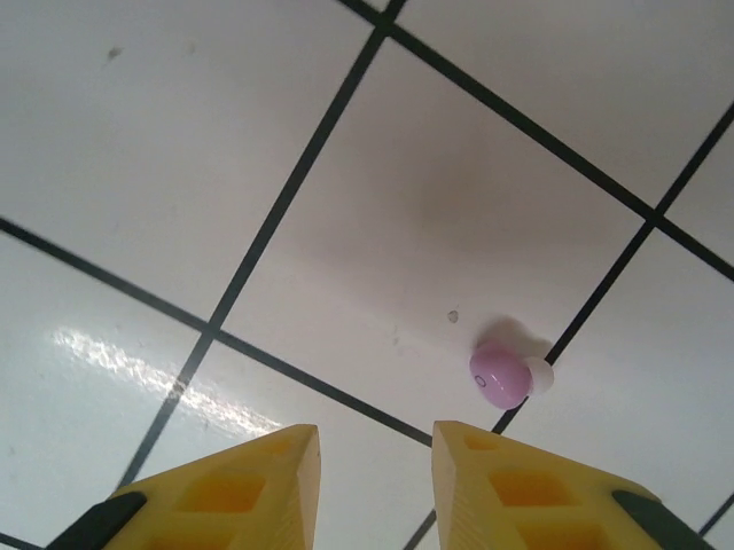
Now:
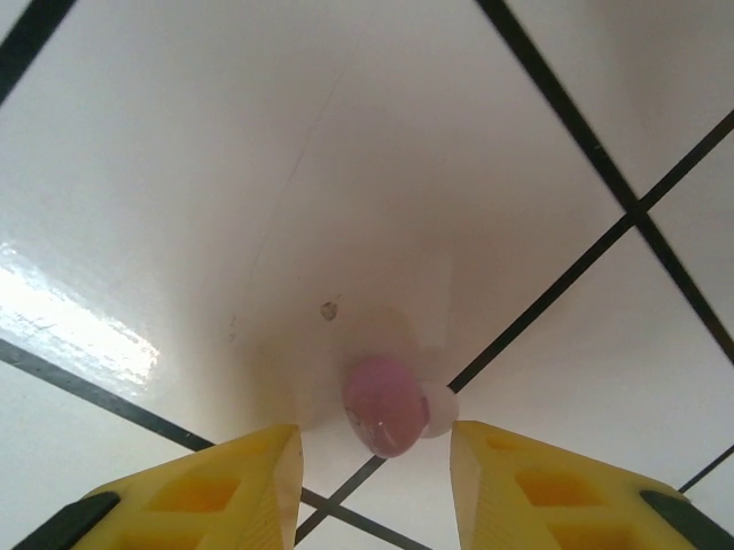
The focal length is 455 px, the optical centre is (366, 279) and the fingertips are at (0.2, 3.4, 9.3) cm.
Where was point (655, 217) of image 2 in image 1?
[671, 218]
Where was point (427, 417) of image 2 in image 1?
[531, 381]
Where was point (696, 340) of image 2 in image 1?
out of view
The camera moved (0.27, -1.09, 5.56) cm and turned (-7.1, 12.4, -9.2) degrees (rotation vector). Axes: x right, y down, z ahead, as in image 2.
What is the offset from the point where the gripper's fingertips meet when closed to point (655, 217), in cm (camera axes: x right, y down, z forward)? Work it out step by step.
Same point in image 1: (671, 218)
Lens distortion: small
Without the rotation = (671, 218) rotated by (7.1, -12.4, 9.2) degrees = (558, 208)
Shift in x = 558 - 655 = -97 px
Pixels from centre = 558 - 366 = 192 px
Depth = (focal length * move right - pixels from centre * move ahead) / shift = (455 * 0.27 - 192 * 5.56) / (-97) = (122.85 - 1067.52) / (-97) = -944.67 / (-97) = 9.7 cm
Right of the camera = (x - centre x) * depth / focal length = (655 - 366) * 9.7 / 455 = 6.2 cm
Down from the camera = (y - centre y) * depth / focal length = (217 - 279) * 9.7 / 455 = -1.3 cm
From the fingertips = (right, down, depth) - fingertips = (6.2, -1.3, 9.7) - (0.2, 3.4, 9.3) = (6.0, -4.7, 0.4) cm
Between the fingers? no
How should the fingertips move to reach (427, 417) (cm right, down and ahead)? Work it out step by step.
Same point in image 1: (531, 381)
Lens distortion: small
Without the rotation = (531, 381) rotated by (7.1, -12.4, 9.2) degrees = (412, 335)
Shift in y = 335 - 417 = -82 px
Pixels from centre = 335 - 279 = 56 px
Depth = (focal length * move down - pixels from centre * move ahead) / shift = (455 * (-1.09) - 56 * 5.56) / (-82) = (-495.95 - 311.36) / (-82) = -807.31 / (-82) = 9.8 cm
Right of the camera = (x - centre x) * depth / focal length = (427 - 366) * 9.8 / 455 = 1.3 cm
Down from the camera = (y - centre y) * depth / focal length = (417 - 279) * 9.8 / 455 = 3.0 cm
From the fingertips = (right, down, depth) - fingertips = (1.3, 3.0, 9.8) - (0.2, 3.4, 9.3) = (1.1, -0.4, 0.5) cm
Between the fingers? maybe
